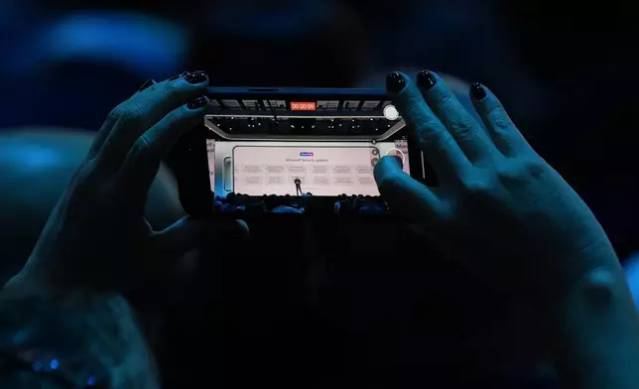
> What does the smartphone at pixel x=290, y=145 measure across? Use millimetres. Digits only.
60
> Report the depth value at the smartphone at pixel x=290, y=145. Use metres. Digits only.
0.354
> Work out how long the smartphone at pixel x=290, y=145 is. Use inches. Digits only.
5.3
